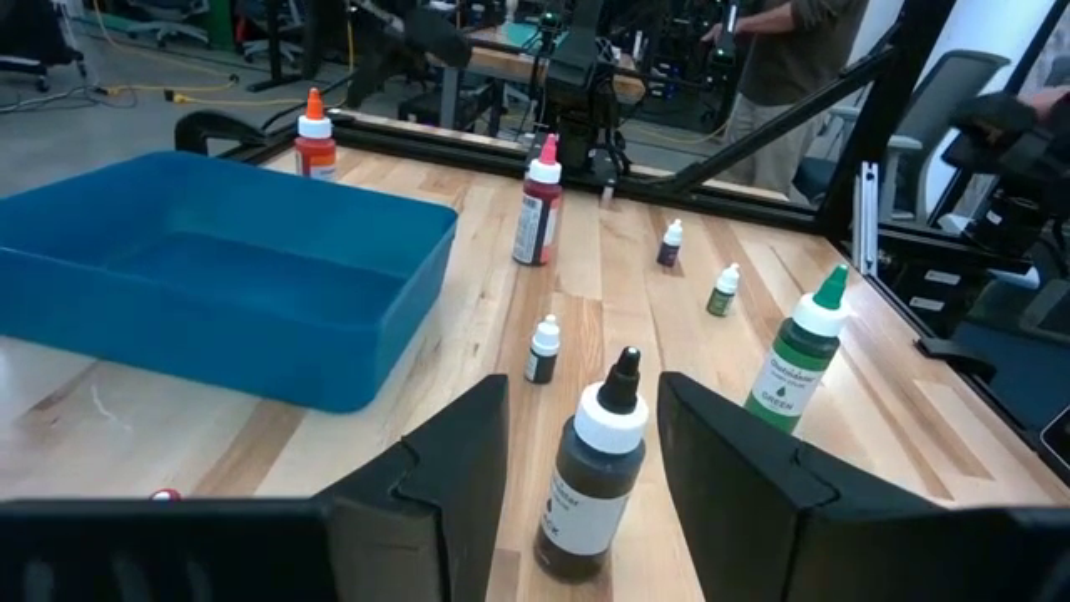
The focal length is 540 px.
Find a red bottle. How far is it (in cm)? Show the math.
Location: (532, 244)
Edges: (530, 265), (552, 134)
Size in pixels = sqrt((552 - 530)^2 + (265 - 134)^2) = 133 px
Physical size: about 12.0 cm
Distance = focal length * physical size / size in pixels = 540 * 12.0 / 133 = 48.7 cm
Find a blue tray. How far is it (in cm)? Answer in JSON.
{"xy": [231, 275], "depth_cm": 41.5}
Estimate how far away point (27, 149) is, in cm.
236.7
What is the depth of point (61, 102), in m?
2.915
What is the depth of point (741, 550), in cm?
7.1
